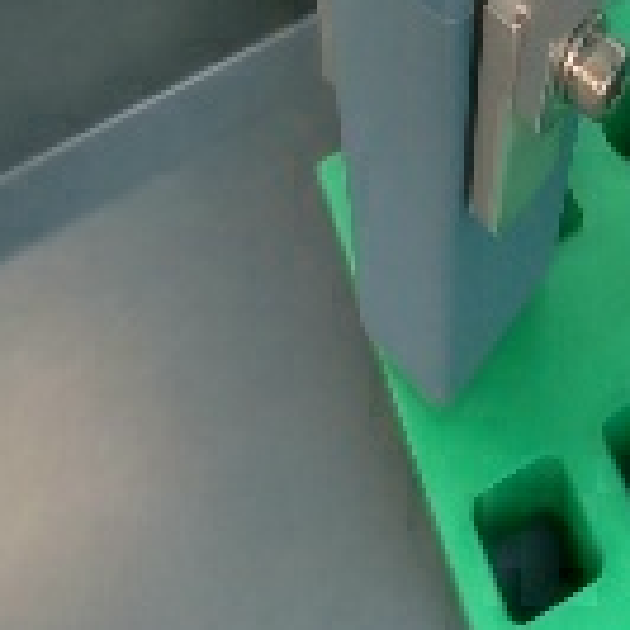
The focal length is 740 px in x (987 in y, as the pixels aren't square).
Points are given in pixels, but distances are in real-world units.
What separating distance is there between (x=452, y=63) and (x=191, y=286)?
0.637 feet

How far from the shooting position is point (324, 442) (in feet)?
0.854

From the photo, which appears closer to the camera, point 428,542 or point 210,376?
point 428,542

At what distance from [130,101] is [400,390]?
0.596ft

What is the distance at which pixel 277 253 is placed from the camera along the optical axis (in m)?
0.291

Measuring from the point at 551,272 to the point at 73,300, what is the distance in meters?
0.188

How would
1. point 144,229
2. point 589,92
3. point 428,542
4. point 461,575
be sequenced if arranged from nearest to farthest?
point 589,92
point 461,575
point 428,542
point 144,229

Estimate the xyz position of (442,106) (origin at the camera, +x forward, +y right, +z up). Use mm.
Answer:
(121, 21, 26)

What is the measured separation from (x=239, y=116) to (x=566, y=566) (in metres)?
0.190

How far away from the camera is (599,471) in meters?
0.189

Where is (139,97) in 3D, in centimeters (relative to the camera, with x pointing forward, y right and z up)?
(33.0, -7.6, 7.2)

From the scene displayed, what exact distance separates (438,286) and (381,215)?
17mm

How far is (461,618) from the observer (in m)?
0.230

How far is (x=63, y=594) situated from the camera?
0.862 feet

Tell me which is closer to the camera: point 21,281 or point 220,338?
point 220,338

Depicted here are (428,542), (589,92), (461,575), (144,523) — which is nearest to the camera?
(589,92)

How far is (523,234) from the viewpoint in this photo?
16.7 cm

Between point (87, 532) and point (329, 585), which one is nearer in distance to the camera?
point (329, 585)

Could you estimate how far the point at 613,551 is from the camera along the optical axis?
181mm

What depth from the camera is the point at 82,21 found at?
0.302 metres

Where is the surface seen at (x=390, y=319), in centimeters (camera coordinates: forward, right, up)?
(18.3, 1.9, -0.1)

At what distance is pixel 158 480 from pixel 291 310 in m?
0.065

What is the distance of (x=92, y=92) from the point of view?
12.69 inches
